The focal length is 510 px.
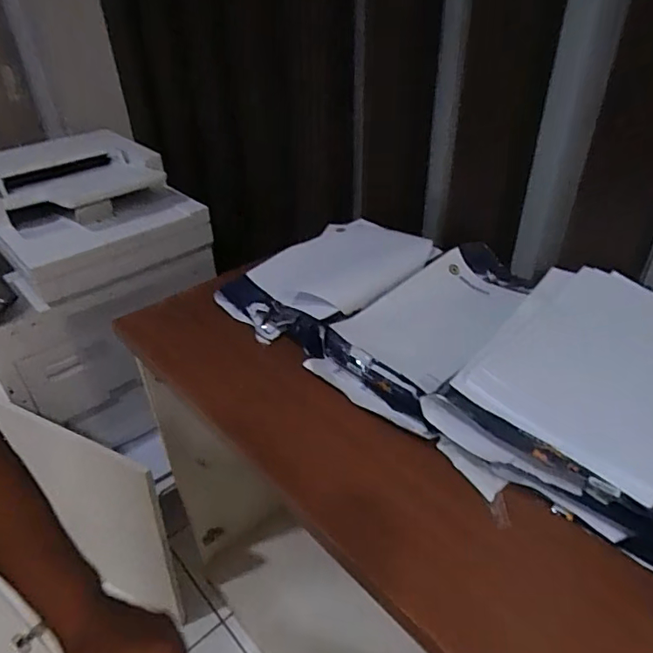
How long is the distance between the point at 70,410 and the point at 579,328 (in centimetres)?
123.0

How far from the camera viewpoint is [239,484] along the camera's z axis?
113.9cm

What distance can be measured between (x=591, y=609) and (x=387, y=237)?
0.669 m

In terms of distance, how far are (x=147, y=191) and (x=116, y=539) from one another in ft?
2.849

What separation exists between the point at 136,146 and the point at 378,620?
55.40 inches

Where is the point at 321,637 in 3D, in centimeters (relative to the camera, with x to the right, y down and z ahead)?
(-1.1, 71.6, 116.5)

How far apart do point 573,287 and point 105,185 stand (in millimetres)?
1197

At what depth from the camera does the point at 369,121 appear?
129.0cm

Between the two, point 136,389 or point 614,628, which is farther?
point 136,389

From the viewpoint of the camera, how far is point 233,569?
1.307 m

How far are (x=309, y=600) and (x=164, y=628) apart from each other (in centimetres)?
83.3

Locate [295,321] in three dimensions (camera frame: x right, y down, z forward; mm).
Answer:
(-46, -8, 767)

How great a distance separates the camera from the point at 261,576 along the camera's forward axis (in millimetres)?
1293

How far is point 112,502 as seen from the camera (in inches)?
39.43

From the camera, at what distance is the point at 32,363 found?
4.083 ft

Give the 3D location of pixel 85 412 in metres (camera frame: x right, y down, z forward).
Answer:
(-0.644, 0.228, 1.359)

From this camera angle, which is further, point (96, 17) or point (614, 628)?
point (96, 17)

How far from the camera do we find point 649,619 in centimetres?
43.6

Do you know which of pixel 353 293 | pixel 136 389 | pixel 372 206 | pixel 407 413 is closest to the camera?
pixel 407 413

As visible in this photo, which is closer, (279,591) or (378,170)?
(279,591)

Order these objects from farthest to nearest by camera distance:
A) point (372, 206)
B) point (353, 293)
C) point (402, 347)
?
point (372, 206) → point (353, 293) → point (402, 347)

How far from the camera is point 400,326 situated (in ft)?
2.415

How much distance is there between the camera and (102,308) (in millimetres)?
1271
